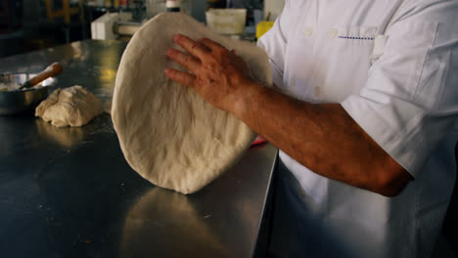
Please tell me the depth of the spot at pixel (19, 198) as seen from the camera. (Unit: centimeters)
The camera is separated from the spot at pixel (19, 198) by 96.8 cm.
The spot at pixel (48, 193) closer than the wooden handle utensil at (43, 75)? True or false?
True.
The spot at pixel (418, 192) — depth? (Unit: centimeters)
The camera sees the spot at pixel (418, 192) at a depth of 106.5 cm.
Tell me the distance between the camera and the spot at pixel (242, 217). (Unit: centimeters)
Seen from the camera, the spot at pixel (242, 217) lies at a depth of 95.7 cm.
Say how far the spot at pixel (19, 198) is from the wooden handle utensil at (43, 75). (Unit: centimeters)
Measured in 3D, the distance from the spot at pixel (19, 198) to the wooden handle utensil at (43, 75) is 62.2 cm.
